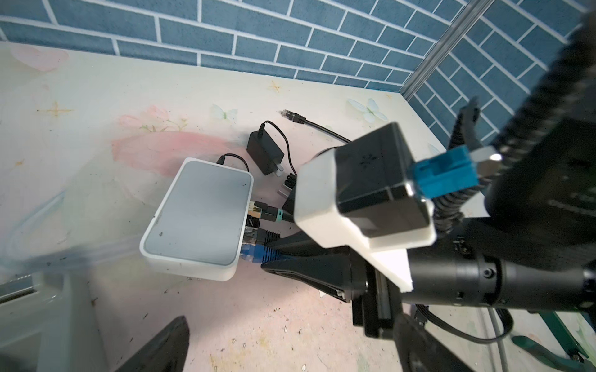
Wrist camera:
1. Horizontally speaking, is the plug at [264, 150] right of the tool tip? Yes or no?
no
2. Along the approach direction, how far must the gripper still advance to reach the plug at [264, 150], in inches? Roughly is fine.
Close to 9 inches.
